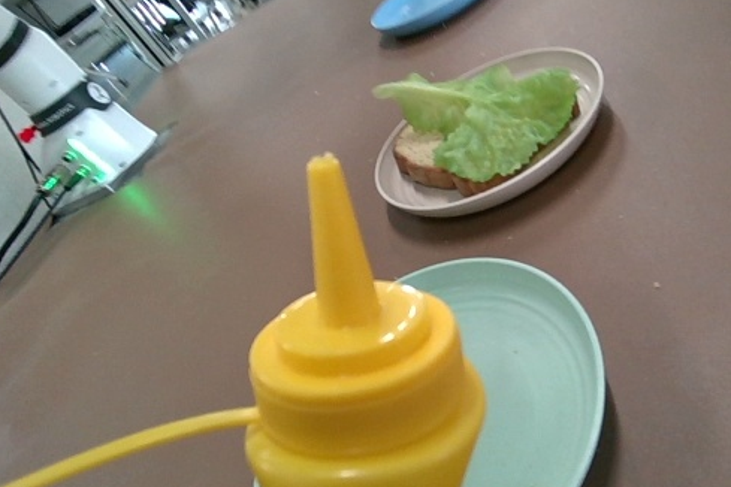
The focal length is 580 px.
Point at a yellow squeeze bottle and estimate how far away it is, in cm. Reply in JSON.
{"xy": [371, 401], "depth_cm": 8.8}
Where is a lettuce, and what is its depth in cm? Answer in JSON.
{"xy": [494, 117], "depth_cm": 42.7}
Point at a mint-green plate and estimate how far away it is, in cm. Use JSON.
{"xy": [531, 341], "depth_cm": 31.1}
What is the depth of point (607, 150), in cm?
40.7
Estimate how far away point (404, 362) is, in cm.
9.2
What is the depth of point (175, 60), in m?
1.583
